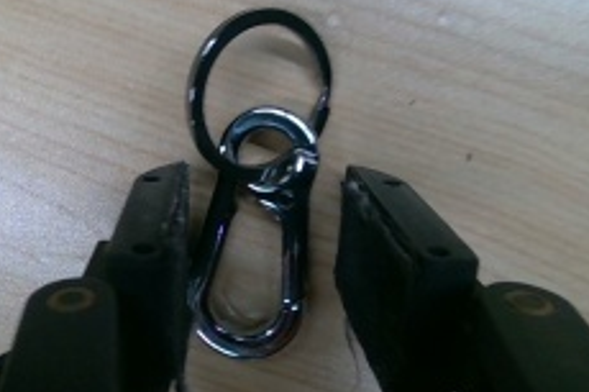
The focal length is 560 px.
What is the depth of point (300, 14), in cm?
10.4
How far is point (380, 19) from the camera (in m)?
0.103
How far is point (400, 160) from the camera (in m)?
0.107
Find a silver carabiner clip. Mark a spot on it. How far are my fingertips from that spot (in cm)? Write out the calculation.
Where the fingertips would meet: at (263, 224), depth ≈ 11.2 cm
Silver carabiner clip: at (277, 180), depth ≈ 9.0 cm
Forward = object depth − fingertip depth = 9.0 − 11.2 = -2.2 cm
Right of the fingertips ≈ 0.1 cm
Down from the fingertips ≈ -0.8 cm
Total distance = √(forward² + right² + down²) = √((-2.2)² + 0.1² + (-0.8)²) = 2.3 cm
